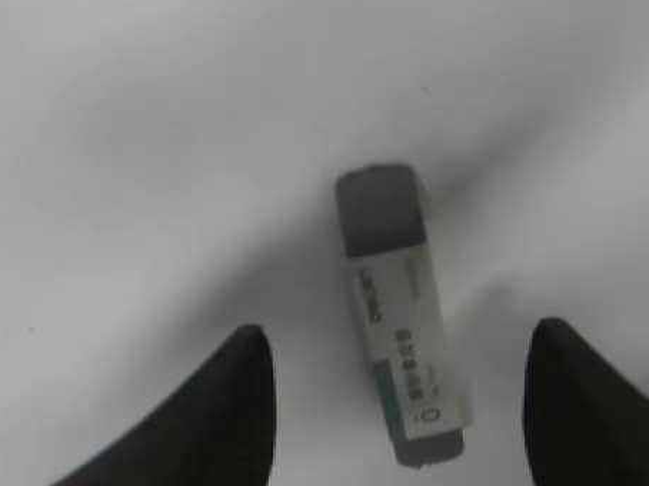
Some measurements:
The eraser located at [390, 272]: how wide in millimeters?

about 15 mm

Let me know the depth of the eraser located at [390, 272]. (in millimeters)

about 129 mm

